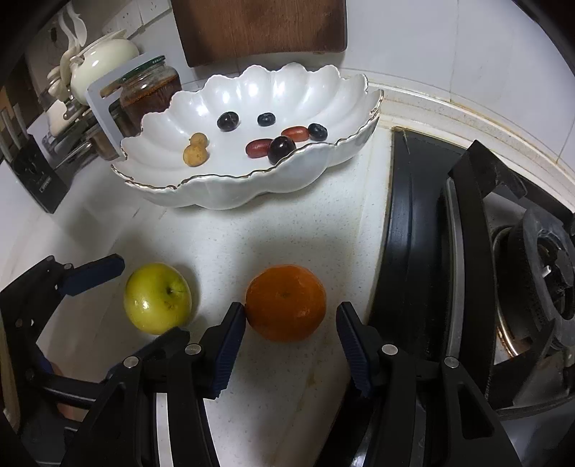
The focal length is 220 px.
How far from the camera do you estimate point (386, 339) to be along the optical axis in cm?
11.6

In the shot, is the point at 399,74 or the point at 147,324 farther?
the point at 399,74

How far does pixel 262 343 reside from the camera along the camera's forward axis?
0.420ft

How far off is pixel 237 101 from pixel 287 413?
362 millimetres

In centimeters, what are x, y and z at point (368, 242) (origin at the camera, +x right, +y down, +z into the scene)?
(5.7, -0.3, 15.7)

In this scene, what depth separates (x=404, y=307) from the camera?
0.12 metres

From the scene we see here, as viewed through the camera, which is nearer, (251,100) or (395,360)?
(395,360)

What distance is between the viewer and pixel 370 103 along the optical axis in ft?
0.55

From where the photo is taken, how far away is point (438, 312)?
11.7cm

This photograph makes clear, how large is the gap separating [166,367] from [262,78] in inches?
14.00

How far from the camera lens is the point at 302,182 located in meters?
0.15

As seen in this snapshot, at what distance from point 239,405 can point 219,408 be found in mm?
14

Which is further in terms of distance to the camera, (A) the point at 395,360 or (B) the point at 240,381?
(B) the point at 240,381

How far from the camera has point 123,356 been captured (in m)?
0.13

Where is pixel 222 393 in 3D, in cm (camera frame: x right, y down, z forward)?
(-4.2, 9.2, 11.2)

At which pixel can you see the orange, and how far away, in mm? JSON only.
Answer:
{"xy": [286, 303], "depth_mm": 106}

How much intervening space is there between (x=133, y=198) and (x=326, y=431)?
1.023 ft

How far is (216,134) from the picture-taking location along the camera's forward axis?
25.5 cm
